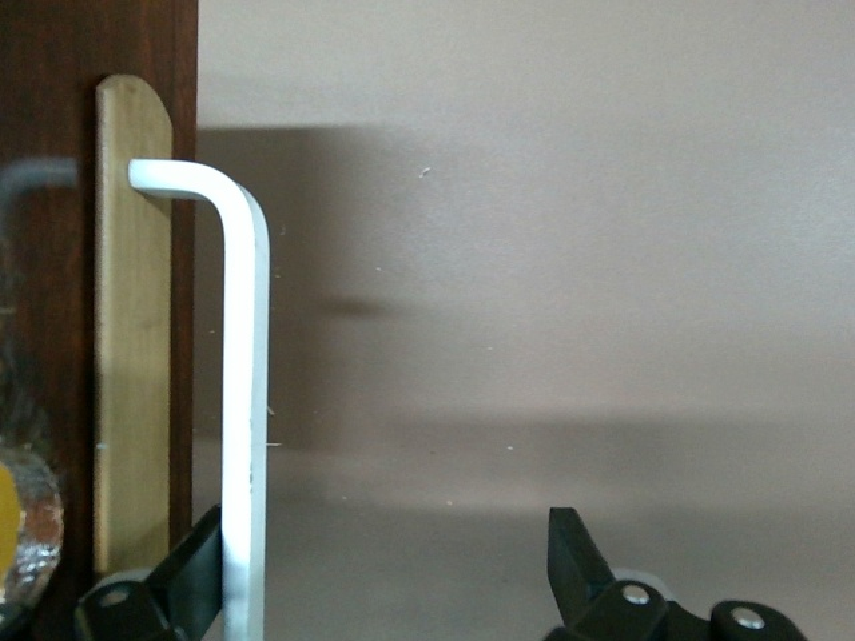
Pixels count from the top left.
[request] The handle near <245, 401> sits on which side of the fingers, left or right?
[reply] left
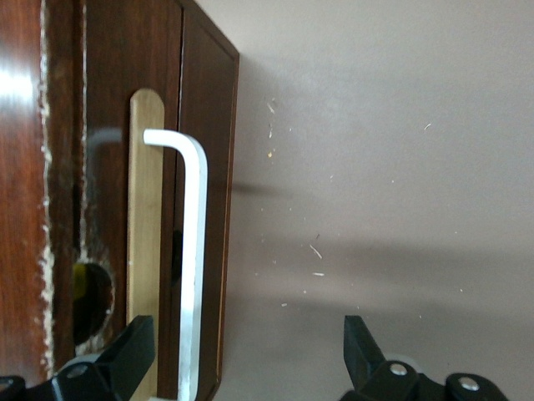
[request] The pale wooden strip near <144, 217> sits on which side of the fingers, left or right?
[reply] left
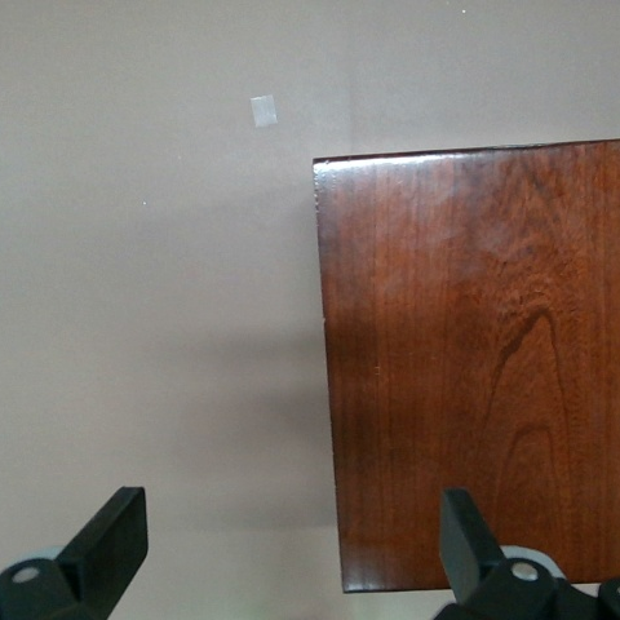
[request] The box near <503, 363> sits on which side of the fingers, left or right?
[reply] right
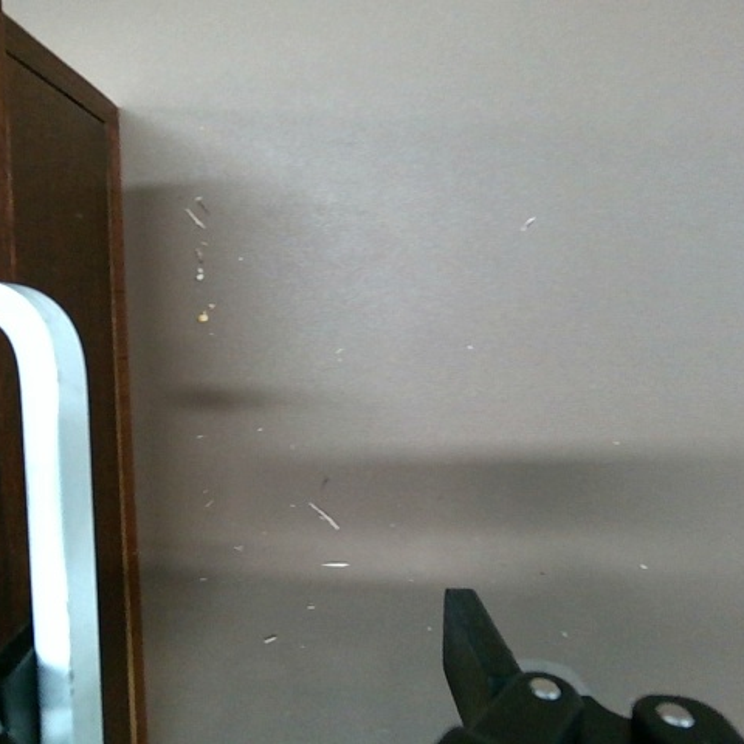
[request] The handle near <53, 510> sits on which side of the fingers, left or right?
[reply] left
